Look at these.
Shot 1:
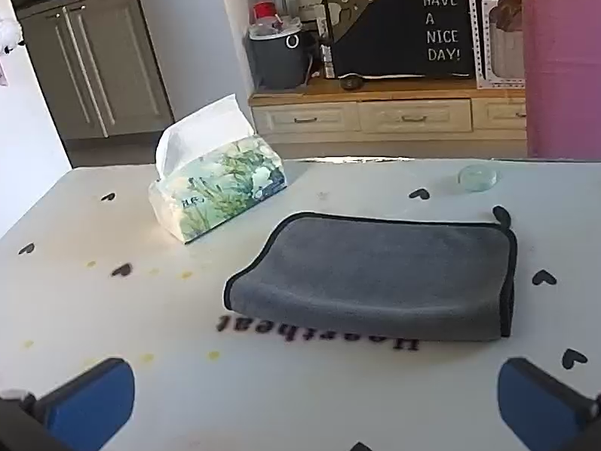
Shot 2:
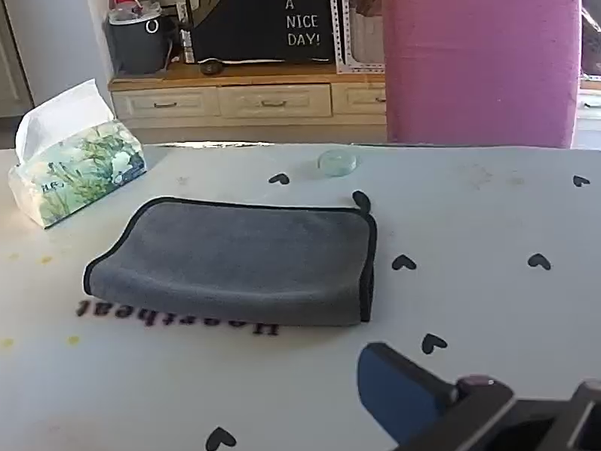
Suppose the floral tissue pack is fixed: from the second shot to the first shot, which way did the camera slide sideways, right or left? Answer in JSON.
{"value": "left"}

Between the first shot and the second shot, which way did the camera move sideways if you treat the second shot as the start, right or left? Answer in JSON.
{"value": "left"}

